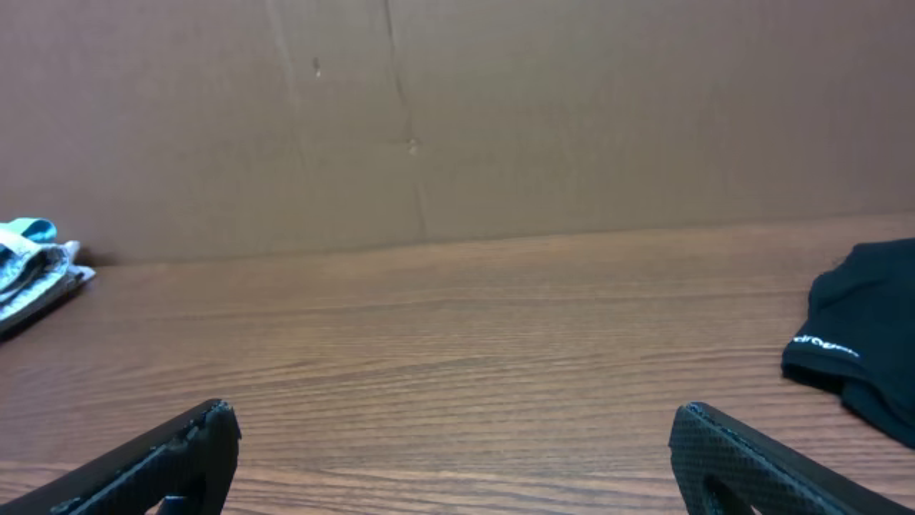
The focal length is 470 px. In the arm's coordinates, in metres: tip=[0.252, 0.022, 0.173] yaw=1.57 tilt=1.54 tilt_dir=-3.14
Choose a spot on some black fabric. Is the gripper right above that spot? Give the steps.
Black fabric: pixel (849, 352)
Going straight down, the gripper lands: below the image
Offset right in the image: about 0.263 m
Offset up in the image: about 0.198 m
Image right, in the arm's axes = (cos(yaw), sin(yaw)) = (cos(1.57), sin(1.57)) = (0.001, 1.000)
Image up, in the arm's axes = (-sin(yaw), cos(yaw)) = (-1.000, 0.001)
Move = offset right * image right + offset up * image up = 0.263 * (0.001, 1.000) + 0.198 * (-1.000, 0.001) = (-0.198, 0.263) m
Target = tip + move = (0.252, 0.022) + (-0.198, 0.263) = (0.054, 0.285) m
Length of the move = sqrt((-0.198)^2 + 0.263^2) = 0.329 m
Lined up (within 0.02 m)? 0.329 >= 0.02, so no
